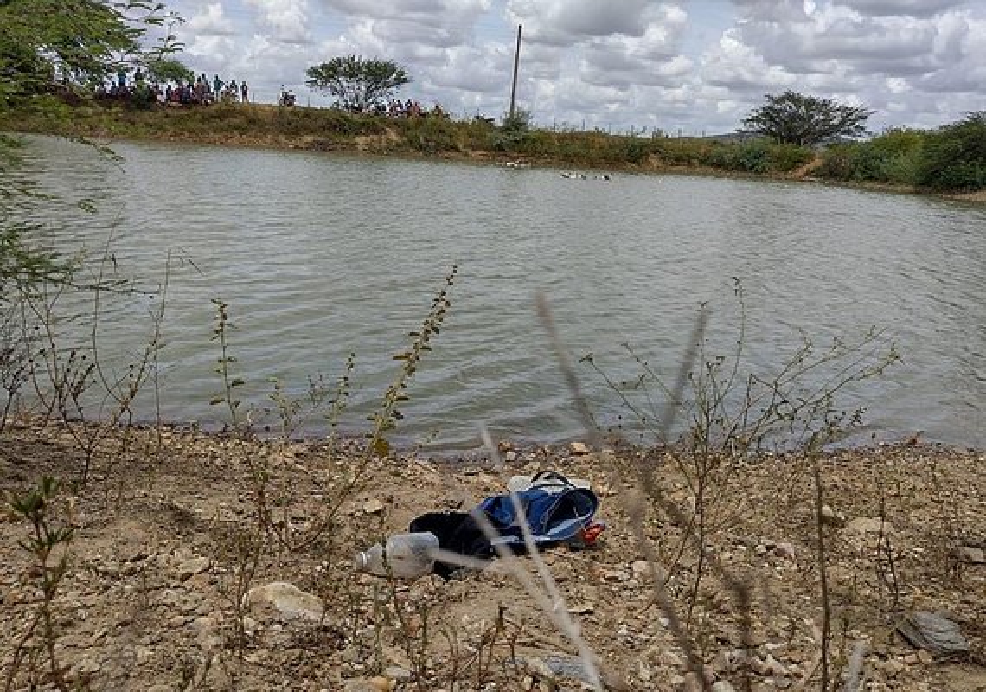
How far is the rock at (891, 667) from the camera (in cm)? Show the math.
Opposite edges: (874, 666), (905, 666)
Actual size ~ 12.0 cm
Size in pixels = 905 - 874 = 31 px
Focal length ~ 870 px
Depth = focal length * actual size / size in pixels = 870 * 12.0 / 31 = 336.8 cm
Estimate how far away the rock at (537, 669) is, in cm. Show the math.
Opposite edges: (525, 667), (553, 672)
Actual size ~ 10.0 cm
Size in pixels = sqrt((553 - 525)**2 + (672 - 667)**2) = 28 px
Depth = focal length * actual size / size in pixels = 870 * 10.0 / 28 = 310.7 cm
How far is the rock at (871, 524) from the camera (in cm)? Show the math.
Opposite edges: (846, 526), (891, 526)
Actual size ~ 26.0 cm
Size in pixels = 891 - 846 = 45 px
Depth = focal length * actual size / size in pixels = 870 * 26.0 / 45 = 502.7 cm
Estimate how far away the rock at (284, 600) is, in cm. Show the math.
Opposite edges: (247, 593), (324, 615)
Actual size ~ 30.8 cm
Size in pixels = sqrt((324 - 247)**2 + (615 - 593)**2) = 80 px
Depth = focal length * actual size / size in pixels = 870 * 30.8 / 80 = 334.9 cm
